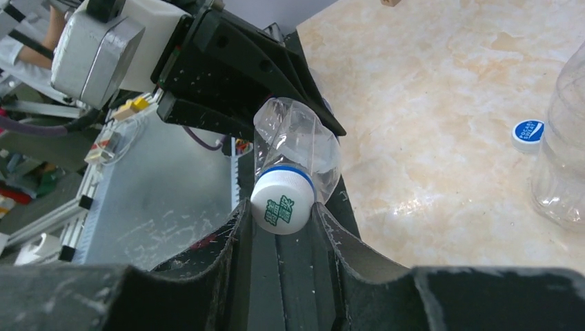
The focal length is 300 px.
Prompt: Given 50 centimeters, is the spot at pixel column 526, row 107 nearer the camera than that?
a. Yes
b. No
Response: a

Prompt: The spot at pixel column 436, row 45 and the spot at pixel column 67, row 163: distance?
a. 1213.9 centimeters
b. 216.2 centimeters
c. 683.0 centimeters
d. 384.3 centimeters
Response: b

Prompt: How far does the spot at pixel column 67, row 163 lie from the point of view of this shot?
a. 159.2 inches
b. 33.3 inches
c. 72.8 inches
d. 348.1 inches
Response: c

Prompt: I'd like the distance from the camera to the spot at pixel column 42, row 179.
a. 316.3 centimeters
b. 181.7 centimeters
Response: a

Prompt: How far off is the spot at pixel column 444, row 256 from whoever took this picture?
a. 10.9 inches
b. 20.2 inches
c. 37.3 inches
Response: a

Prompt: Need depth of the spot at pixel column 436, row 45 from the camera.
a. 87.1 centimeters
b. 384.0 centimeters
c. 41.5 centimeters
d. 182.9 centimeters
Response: c

